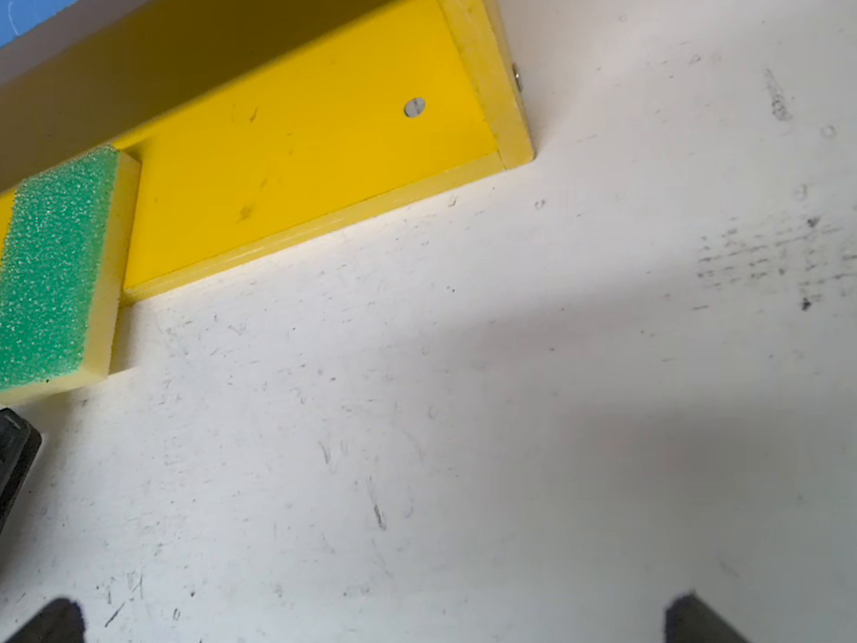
Q1. With x growing to the right, is centre_x minus the bright green sponge at (67, 237)'s x less than zero?
A1. no

Q2. If the bright green sponge at (67, 237) were knocked straight sideways toward the closer of the photo's left and right edges, which edge would it head for, right or left?
A2. left

